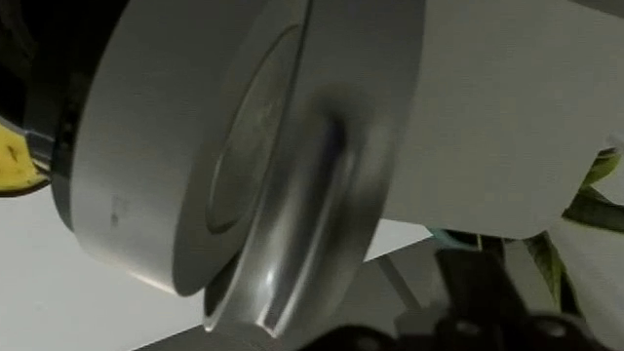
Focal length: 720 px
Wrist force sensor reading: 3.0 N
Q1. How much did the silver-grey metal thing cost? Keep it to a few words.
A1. Can't tell from a photo

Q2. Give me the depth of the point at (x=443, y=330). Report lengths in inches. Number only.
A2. 4.9

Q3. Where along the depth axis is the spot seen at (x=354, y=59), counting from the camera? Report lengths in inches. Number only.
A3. 6.0

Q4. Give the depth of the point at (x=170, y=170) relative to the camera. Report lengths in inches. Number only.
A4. 6.3

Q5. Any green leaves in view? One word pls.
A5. Yes

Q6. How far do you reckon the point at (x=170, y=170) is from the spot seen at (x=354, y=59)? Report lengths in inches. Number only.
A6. 1.8

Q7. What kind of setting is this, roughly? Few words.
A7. Indoors, by a white surface

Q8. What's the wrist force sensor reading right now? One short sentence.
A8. The wrist force sensor reads 3.0 N.

